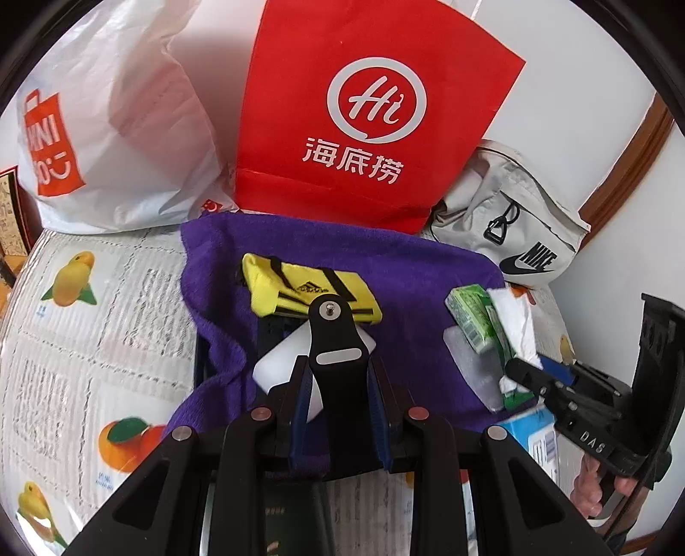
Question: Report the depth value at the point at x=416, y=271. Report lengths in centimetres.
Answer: ~29.6 centimetres

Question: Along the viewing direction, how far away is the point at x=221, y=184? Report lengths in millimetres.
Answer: ~250 millimetres

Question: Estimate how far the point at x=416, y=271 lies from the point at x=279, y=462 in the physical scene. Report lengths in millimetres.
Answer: ~268 millimetres

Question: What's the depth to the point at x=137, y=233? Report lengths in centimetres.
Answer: ~21.0 centimetres

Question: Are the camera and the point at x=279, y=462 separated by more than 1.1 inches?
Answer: yes

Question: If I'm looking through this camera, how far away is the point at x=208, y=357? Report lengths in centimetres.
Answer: ~15.5 centimetres

